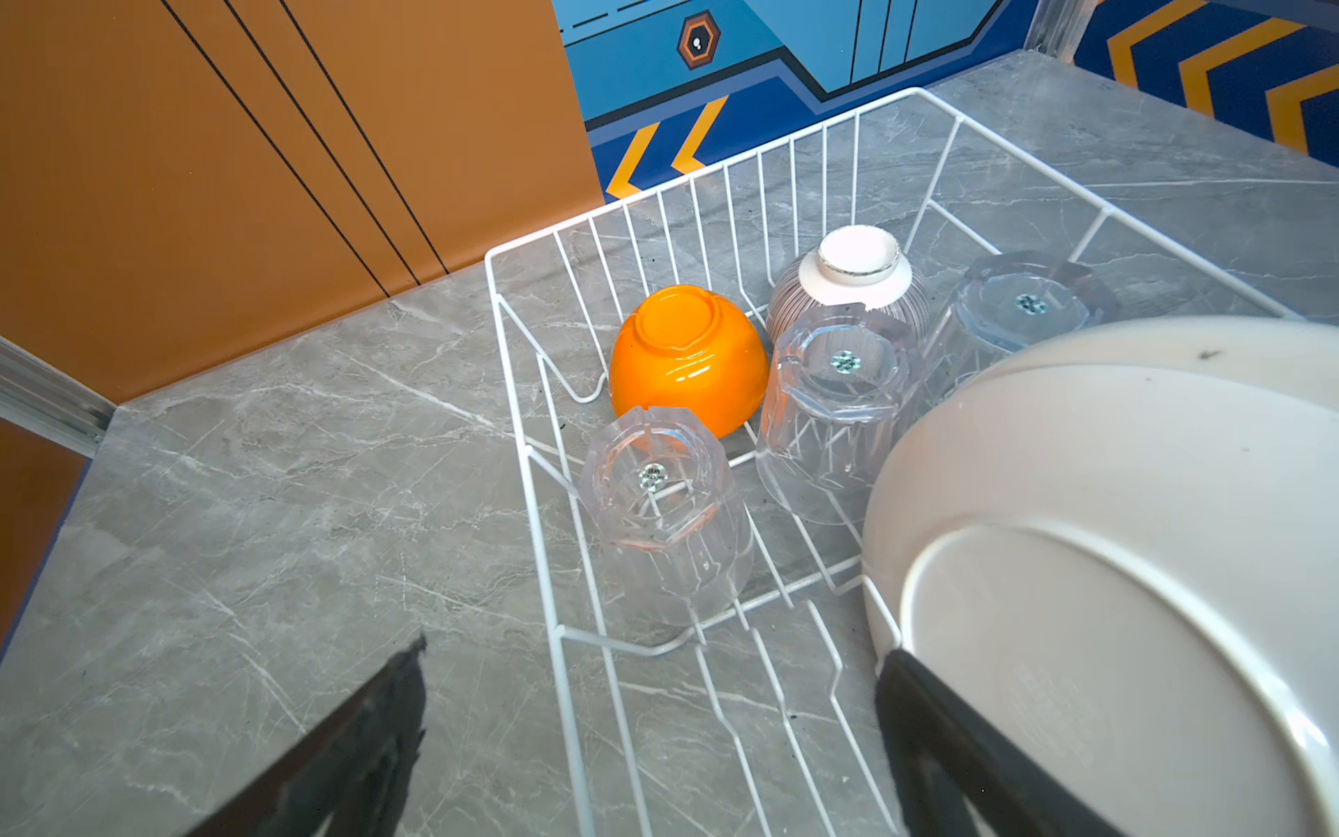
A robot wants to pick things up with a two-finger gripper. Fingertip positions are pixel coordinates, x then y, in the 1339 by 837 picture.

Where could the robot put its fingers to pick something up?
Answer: [[582, 550], [752, 480]]

